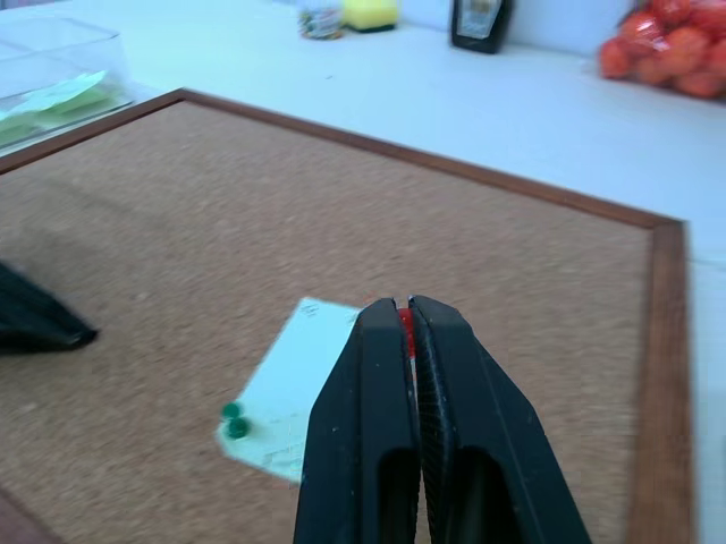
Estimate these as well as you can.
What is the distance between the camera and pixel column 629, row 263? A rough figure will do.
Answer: About 23 centimeters.
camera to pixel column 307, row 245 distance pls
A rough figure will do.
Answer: I'd say 23 centimeters.
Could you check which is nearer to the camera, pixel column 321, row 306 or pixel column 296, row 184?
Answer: Pixel column 321, row 306 sits closer.
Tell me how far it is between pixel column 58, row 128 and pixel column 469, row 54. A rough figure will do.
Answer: Looks like 45 centimeters.
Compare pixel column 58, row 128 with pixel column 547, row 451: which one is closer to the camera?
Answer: Pretty sure it's pixel column 547, row 451.
